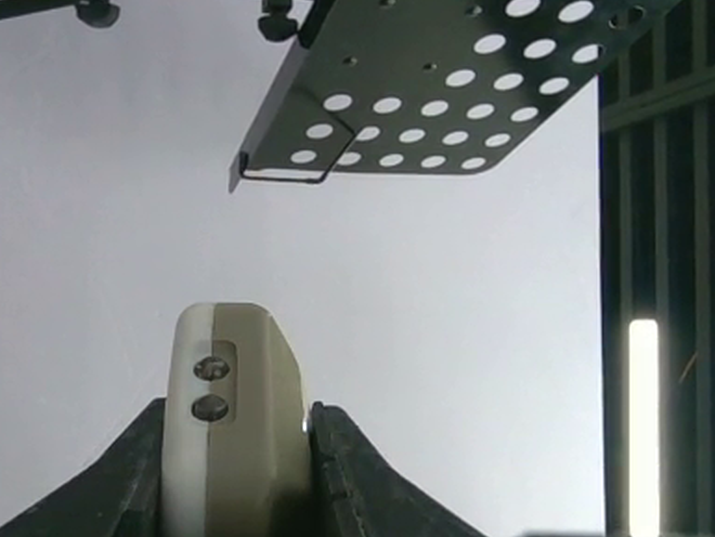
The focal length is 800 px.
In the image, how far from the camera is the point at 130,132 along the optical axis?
783mm

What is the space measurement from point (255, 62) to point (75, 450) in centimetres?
43.5

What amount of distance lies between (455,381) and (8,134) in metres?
0.543

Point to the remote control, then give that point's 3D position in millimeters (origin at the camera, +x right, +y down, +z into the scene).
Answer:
(229, 363), at (-19, 14, 115)

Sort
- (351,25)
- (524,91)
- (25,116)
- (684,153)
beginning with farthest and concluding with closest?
1. (684,153)
2. (25,116)
3. (524,91)
4. (351,25)

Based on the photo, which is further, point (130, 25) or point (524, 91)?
point (130, 25)

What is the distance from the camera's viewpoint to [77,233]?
75.6 cm

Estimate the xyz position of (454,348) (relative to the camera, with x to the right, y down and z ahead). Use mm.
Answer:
(105, 91, 923)

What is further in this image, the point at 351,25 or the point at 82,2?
the point at 351,25

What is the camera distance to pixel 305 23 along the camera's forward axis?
539 mm

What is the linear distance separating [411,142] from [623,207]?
6.902 ft

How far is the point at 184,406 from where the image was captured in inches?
4.30

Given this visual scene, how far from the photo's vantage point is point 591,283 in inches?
39.59

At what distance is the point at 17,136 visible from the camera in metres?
0.738

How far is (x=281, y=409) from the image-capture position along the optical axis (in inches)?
4.41

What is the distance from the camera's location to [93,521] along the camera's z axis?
8.2 centimetres

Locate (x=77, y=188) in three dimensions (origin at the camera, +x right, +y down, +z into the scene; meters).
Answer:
(-0.274, -0.078, 0.759)

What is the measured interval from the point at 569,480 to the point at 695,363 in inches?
62.77
